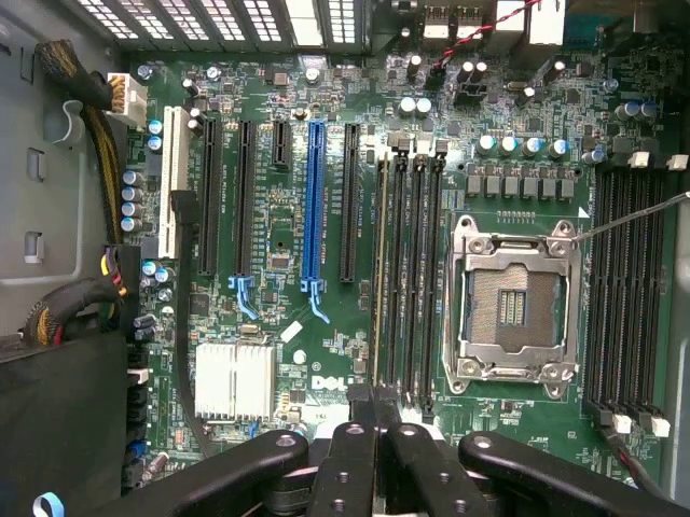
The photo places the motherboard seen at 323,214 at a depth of 24.9 cm.
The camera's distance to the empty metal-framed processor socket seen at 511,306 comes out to 24.4 cm.
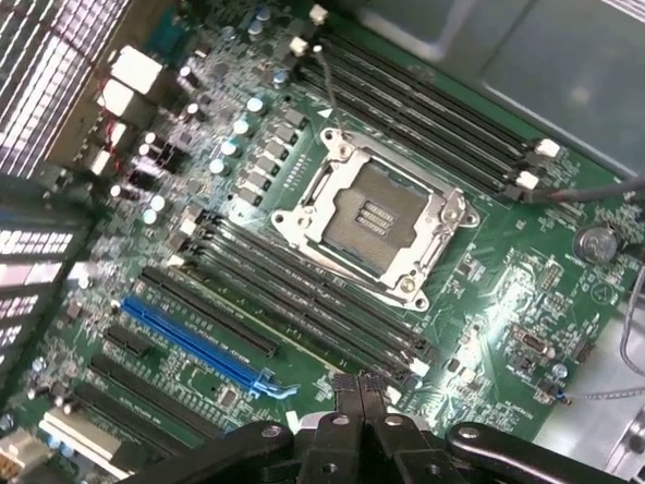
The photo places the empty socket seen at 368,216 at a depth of 24.7 cm.
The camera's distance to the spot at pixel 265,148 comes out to 25.2 cm.
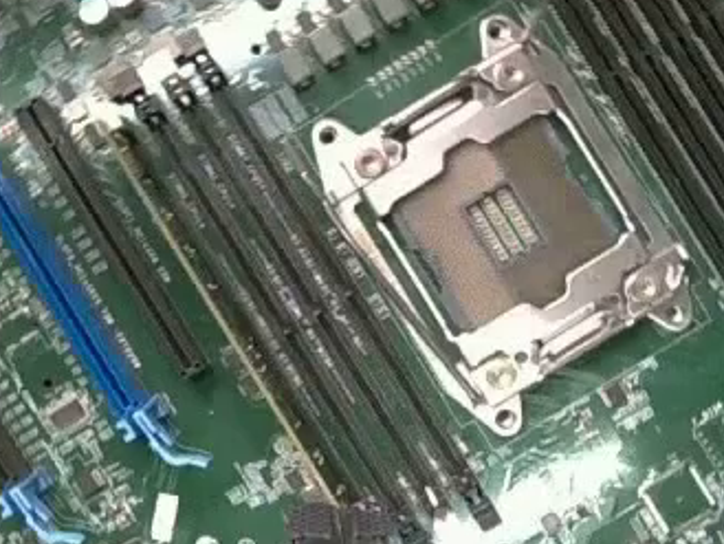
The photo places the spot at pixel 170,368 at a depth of 24.8 cm.
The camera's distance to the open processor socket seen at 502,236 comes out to 25.0 cm.
